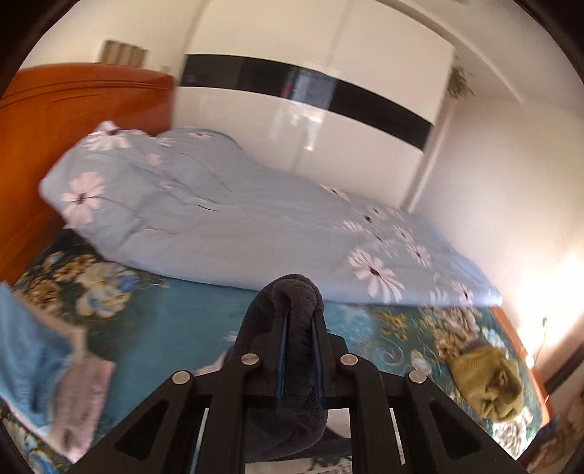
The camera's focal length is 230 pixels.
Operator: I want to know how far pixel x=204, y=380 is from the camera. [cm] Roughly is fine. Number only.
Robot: 7
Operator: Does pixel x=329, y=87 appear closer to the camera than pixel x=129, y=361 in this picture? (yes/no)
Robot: No
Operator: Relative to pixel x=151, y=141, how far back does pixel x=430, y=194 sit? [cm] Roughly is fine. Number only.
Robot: 229
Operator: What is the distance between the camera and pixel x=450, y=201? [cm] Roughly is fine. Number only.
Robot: 247
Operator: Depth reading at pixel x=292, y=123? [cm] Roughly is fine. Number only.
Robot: 147
